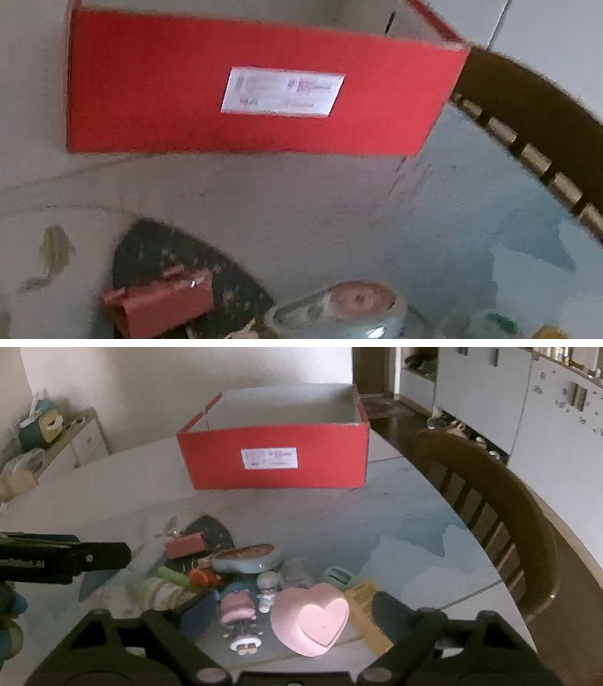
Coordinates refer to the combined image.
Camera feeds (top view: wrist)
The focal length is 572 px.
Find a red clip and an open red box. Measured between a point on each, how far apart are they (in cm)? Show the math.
Red clip: at (162, 306), depth ≈ 27.0 cm
Open red box: at (266, 88), depth ≈ 35.9 cm
Gap in the image plane ≈ 13.7 cm
Depth gap = 35.9 - 27.0 = 8.9 cm
Distance = √(gap in the image plane² + depth gap²) = √(13.7² + 8.9²) = 16.3 cm
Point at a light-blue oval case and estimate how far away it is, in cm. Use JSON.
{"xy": [338, 317], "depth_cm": 28.0}
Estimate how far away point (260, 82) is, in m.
0.354
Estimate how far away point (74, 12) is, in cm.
29.3
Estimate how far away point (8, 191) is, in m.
0.334
